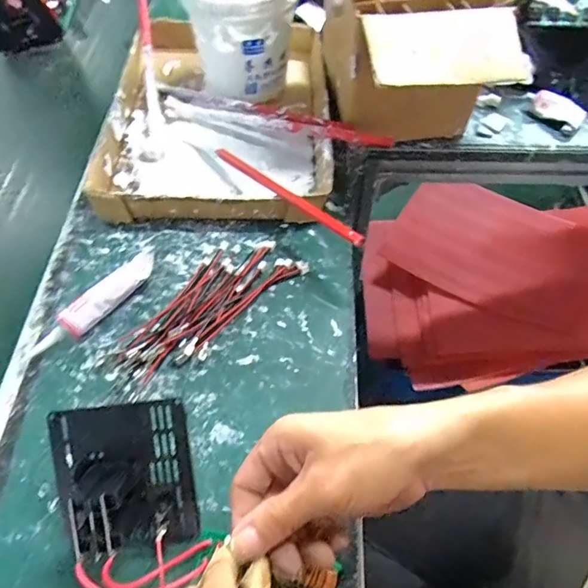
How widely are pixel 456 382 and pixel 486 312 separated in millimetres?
149

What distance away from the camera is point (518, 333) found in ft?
2.745

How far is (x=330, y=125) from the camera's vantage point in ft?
1.585

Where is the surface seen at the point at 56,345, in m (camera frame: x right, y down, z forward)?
(-0.202, 0.043, 0.391)

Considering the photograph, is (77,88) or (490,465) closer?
(490,465)

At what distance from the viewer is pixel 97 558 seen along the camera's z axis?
0.278 m

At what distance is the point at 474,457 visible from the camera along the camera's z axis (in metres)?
0.269

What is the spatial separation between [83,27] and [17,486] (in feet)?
2.223

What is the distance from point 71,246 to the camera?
446 millimetres

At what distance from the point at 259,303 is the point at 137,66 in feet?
1.194

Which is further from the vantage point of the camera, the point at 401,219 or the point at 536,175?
the point at 401,219

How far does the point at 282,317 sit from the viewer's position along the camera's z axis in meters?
0.406

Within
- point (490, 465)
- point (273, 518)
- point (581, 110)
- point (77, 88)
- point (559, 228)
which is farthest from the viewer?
point (559, 228)

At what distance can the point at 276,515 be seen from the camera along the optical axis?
24.2 centimetres

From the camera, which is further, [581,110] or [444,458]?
[581,110]

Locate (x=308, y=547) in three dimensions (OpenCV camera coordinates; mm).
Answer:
(8, 139, 253)

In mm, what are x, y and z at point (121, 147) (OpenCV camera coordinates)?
(-195, -165, 519)

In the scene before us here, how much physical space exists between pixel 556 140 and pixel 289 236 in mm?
325

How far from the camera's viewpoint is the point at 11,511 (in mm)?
325

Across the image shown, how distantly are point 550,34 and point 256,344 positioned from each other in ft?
1.790

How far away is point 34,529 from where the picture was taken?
0.318 m

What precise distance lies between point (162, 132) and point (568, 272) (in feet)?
2.752

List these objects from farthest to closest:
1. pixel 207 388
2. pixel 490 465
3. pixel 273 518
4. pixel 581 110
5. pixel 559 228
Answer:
1. pixel 559 228
2. pixel 581 110
3. pixel 207 388
4. pixel 490 465
5. pixel 273 518
